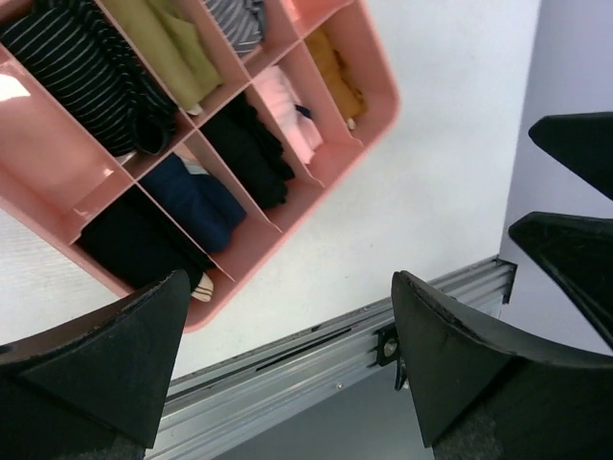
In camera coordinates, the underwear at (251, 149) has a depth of 13 inches.
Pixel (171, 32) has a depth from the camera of 11 inches.
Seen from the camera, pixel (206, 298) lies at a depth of 12 inches.
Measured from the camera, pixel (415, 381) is 5 inches away.
